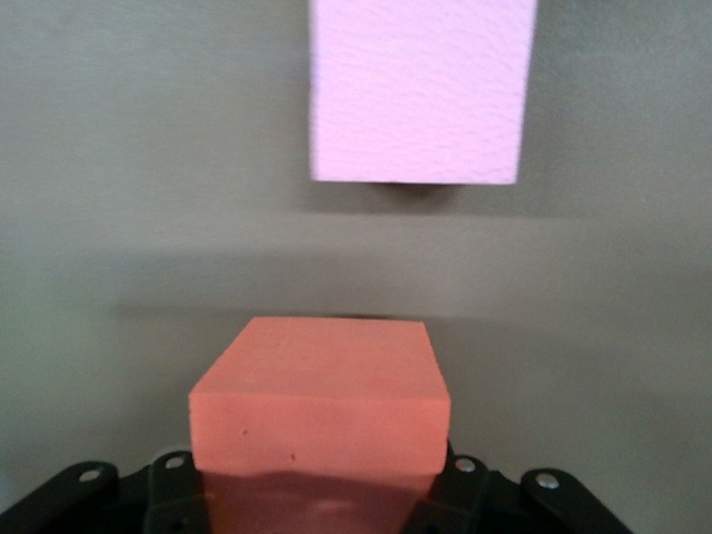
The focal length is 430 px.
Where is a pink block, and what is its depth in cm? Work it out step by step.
Pixel: (418, 80)
Opposite edges: (312, 92), (525, 92)
Span in the image = 525 − 312 = 213 px
True span ≈ 5.9 cm
Depth = focal length × true span ÷ span in the image = 430 × 5.9 ÷ 213 = 11.9 cm
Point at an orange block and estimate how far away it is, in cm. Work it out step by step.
Pixel: (319, 416)
Opposite edges: (190, 425), (447, 425)
Span in the image = 447 − 190 = 257 px
True span ≈ 6.4 cm
Depth = focal length × true span ÷ span in the image = 430 × 6.4 ÷ 257 = 10.7 cm
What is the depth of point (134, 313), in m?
0.218
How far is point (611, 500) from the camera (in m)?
0.215
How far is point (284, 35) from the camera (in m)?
0.175
